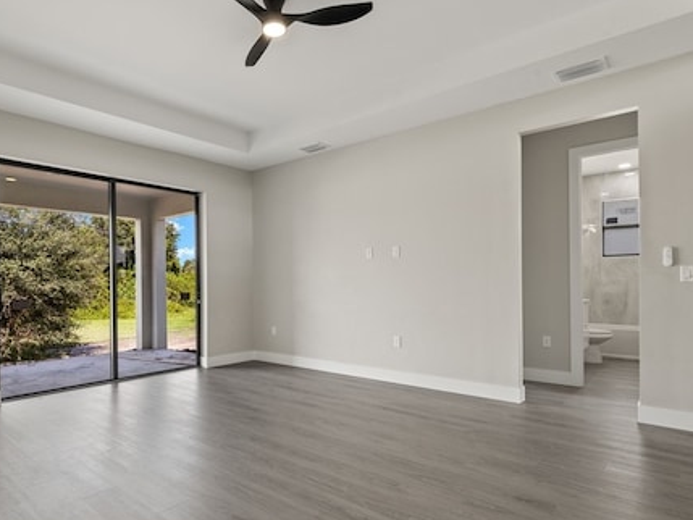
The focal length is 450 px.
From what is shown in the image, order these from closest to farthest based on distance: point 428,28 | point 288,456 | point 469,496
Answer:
point 469,496 < point 288,456 < point 428,28

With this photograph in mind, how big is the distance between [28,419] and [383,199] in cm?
418

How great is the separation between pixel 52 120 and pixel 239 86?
76.3 inches

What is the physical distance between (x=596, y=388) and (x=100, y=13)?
18.7ft

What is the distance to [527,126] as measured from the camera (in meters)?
4.44

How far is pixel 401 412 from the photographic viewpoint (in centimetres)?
393

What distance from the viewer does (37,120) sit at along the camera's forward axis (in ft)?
13.9

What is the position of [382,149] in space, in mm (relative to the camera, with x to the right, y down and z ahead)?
(377, -1272, 5365)

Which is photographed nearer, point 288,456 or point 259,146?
point 288,456

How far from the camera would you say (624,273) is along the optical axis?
7601mm

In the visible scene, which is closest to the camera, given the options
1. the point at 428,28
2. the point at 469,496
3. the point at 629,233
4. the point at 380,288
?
the point at 469,496

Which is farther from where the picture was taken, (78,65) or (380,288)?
(380,288)

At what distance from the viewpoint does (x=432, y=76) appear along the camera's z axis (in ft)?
14.0

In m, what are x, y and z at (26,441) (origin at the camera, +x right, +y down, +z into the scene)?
(-2.33, 1.32, 2.90)

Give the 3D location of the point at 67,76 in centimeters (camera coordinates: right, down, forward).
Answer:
(-254, -166, 386)

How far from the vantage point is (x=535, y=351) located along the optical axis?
543 cm

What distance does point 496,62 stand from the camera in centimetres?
390

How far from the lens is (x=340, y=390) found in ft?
15.5

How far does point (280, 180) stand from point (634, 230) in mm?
5573

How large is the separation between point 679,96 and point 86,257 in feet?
19.1

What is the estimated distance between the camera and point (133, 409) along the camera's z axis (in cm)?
375

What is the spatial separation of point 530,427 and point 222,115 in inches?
173

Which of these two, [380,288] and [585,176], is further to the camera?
[585,176]
